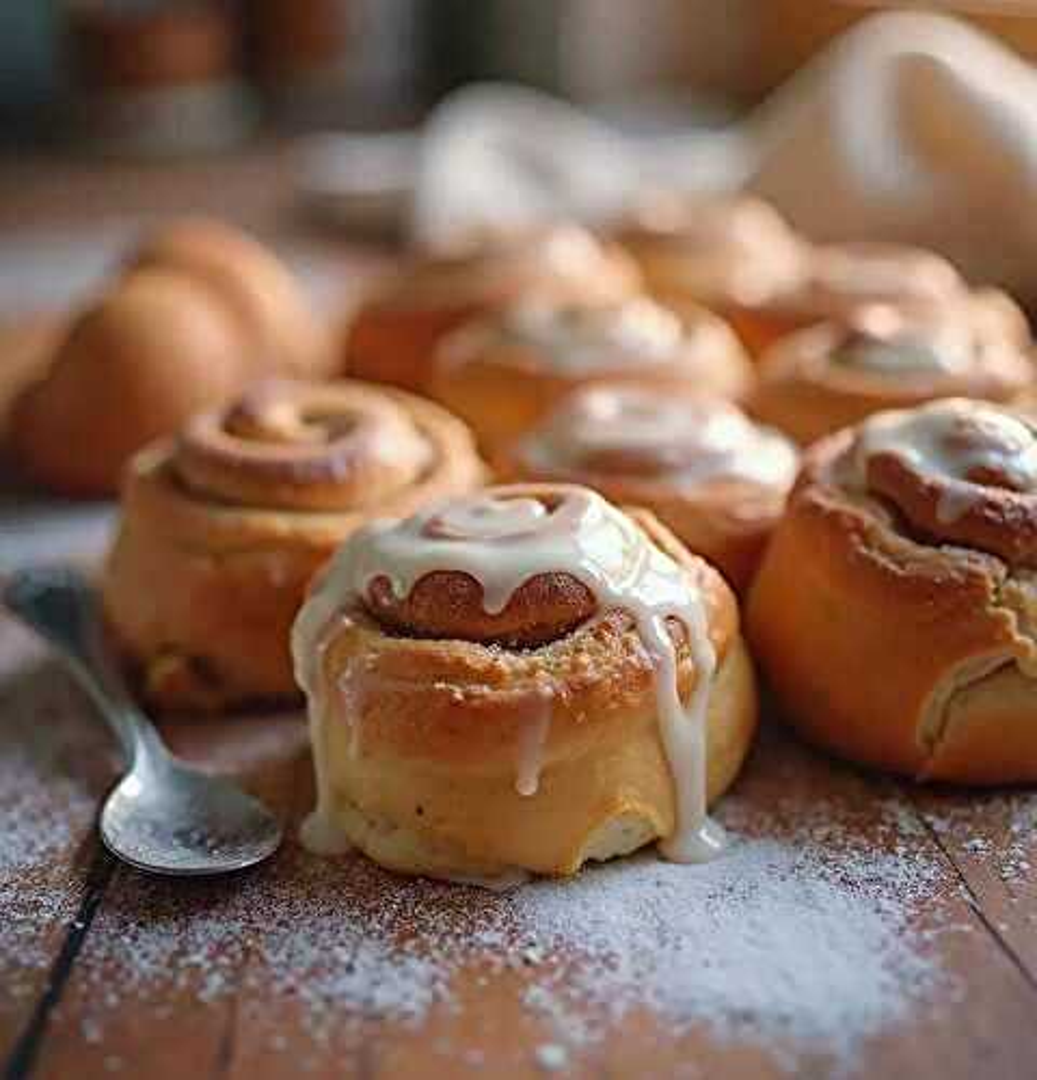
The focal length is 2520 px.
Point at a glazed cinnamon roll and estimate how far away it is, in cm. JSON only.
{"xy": [521, 690], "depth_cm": 44.7}
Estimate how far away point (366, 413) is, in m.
0.551
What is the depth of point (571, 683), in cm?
44.8
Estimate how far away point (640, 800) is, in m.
0.458
